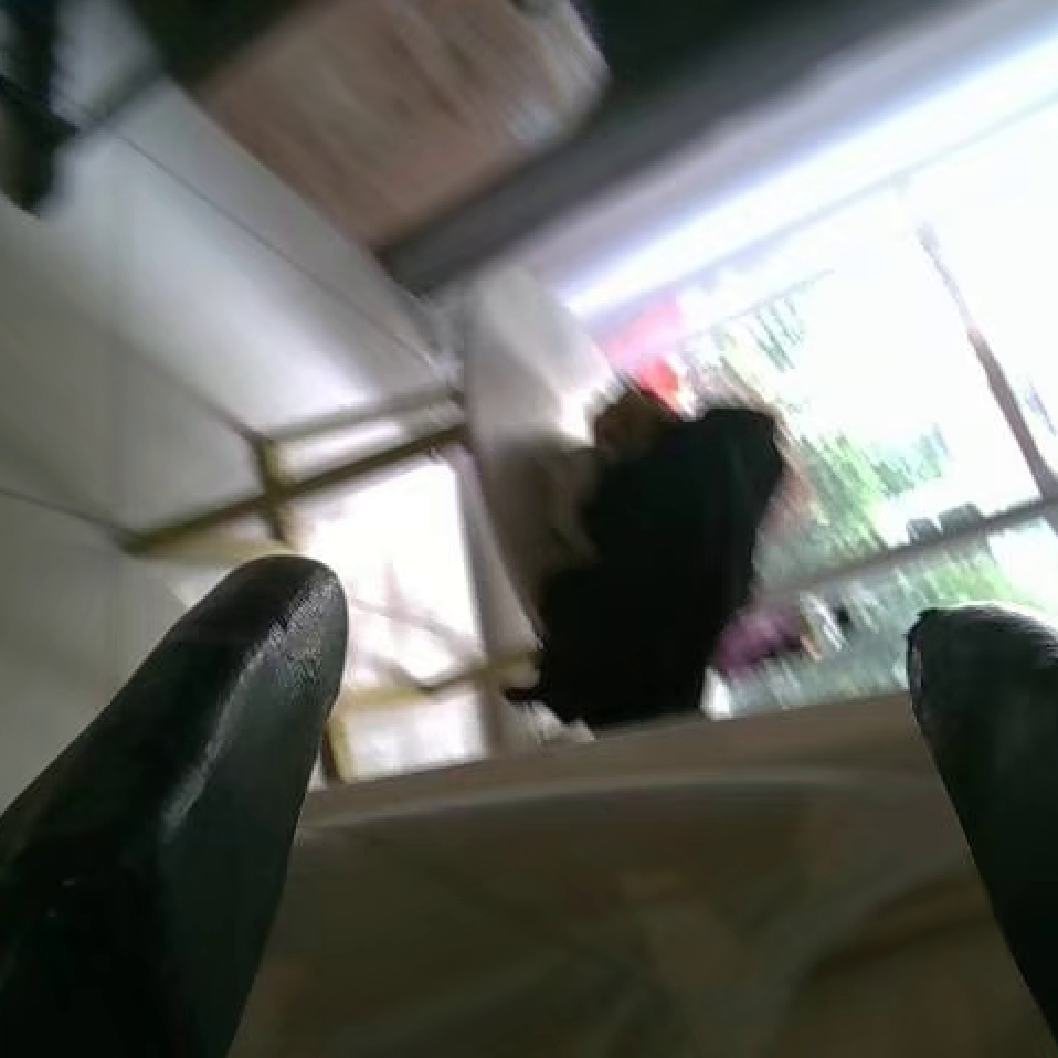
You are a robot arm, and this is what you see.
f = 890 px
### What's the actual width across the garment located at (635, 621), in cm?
About 16.2 centimeters.

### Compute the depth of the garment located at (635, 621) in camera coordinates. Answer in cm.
81.5 centimeters or so.

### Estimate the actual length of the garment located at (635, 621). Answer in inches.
I make the garment located at (635, 621) about 13.4 inches.

